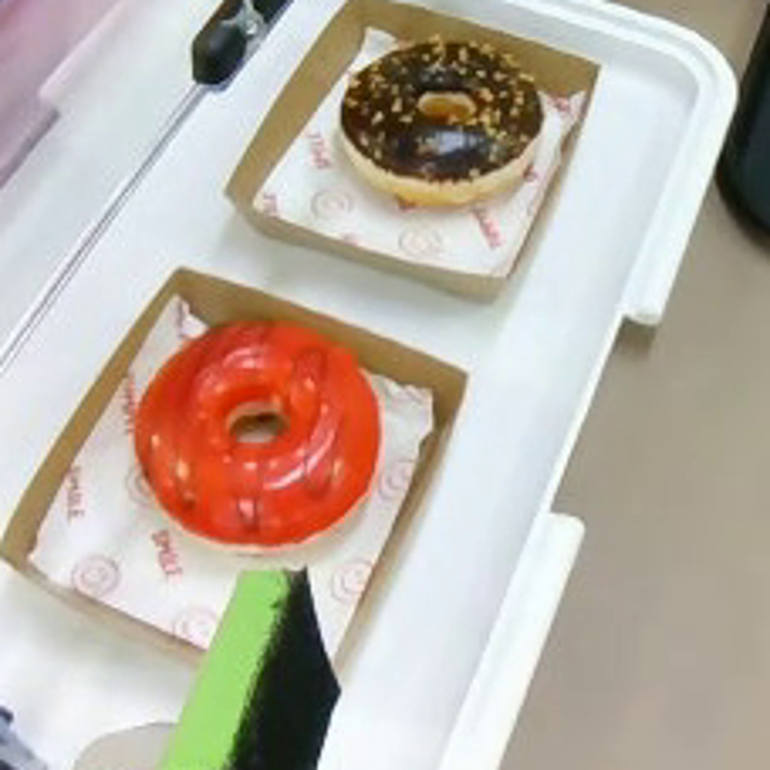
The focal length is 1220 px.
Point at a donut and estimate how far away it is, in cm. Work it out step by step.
Pixel: (258, 427)
Opposite edges: (136, 435), (376, 435)
Span in pixels = 376 - 136 = 240 px
Physical span ~ 9.0 cm
Distance from the camera = focal length * physical span / span in pixels = 1220 * 9.0 / 240 = 45.8 cm
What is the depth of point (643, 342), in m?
0.528
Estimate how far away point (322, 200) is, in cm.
54.4
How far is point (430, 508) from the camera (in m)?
0.459
